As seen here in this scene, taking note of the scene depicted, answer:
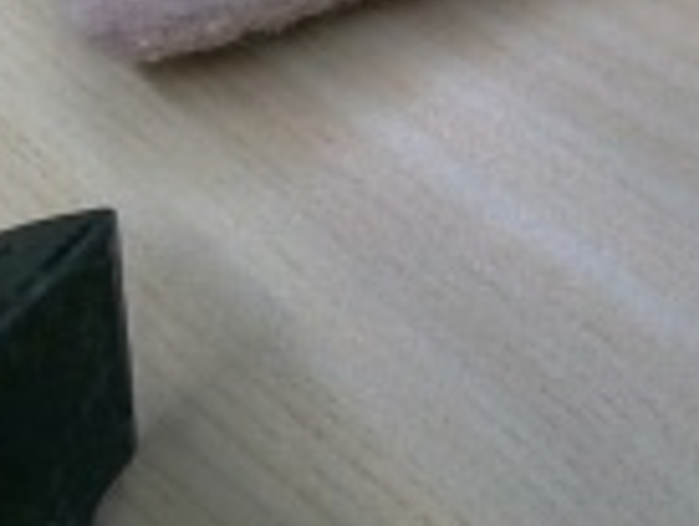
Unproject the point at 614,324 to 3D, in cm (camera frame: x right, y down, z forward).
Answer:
(2.5, 0.6, 10.3)

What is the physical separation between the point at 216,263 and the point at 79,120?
2.3cm

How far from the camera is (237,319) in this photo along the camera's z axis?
10.9 centimetres

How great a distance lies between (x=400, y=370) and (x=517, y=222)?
19 mm

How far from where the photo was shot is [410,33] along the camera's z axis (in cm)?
11.9

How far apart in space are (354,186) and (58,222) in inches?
1.45

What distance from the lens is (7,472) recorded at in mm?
71

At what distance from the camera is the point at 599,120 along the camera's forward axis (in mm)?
112

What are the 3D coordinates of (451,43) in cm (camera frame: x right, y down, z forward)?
(1.1, -2.4, 11.8)

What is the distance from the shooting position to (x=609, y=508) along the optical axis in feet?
0.318

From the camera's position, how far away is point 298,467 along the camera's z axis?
102 mm

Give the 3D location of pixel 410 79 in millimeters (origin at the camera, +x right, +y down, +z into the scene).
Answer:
(7, -20, 117)

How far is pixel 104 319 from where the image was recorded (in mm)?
82

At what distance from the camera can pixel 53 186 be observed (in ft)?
0.384

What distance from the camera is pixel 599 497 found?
0.097 meters

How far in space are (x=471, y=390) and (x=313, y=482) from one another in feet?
0.053

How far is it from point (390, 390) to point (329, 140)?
27mm
